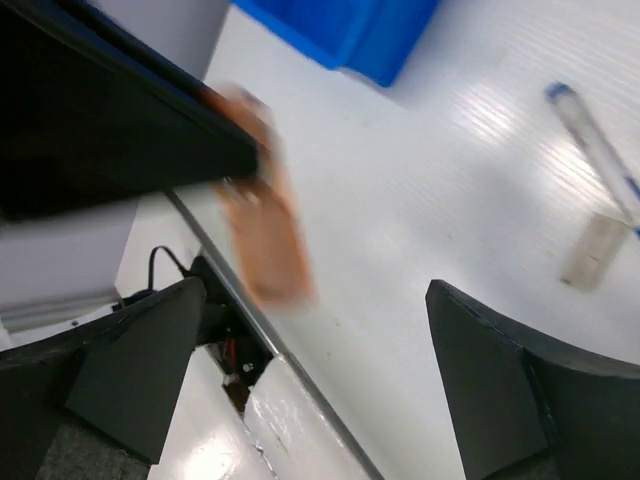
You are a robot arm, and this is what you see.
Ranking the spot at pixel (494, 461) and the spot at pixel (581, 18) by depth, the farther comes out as the spot at pixel (581, 18).
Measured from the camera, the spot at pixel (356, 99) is 401 mm away.
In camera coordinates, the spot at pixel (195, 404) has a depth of 632 mm.
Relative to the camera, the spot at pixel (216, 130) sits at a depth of 121 mm.
